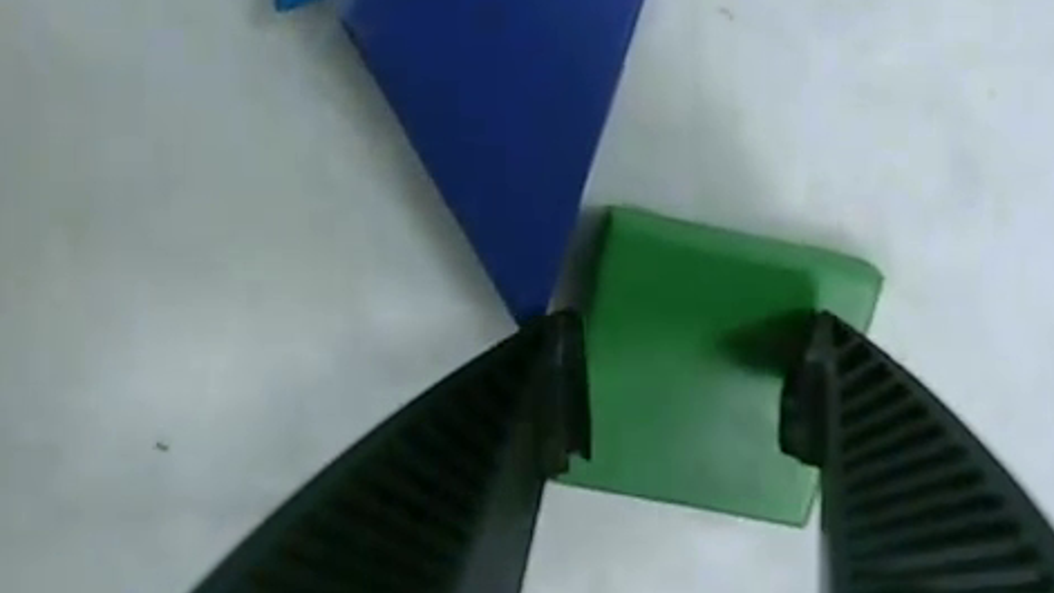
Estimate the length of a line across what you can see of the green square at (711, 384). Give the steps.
Real span ~ 3.7 cm
Endpoints: (686, 506), (744, 232)
Span in the image = sqrt((744 - 686)**2 + (506 - 232)**2) = 280 px
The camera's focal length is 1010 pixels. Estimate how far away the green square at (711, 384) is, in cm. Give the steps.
Distance = focal length * real span / span in the image = 1010 * 3.7 / 280 = 13.3 cm
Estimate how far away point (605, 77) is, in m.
0.115
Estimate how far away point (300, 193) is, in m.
0.126
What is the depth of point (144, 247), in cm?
12.8
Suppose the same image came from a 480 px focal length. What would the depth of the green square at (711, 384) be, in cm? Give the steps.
Distance = focal length * real span / span in the image = 480 * 3.7 / 280 = 6.3 cm
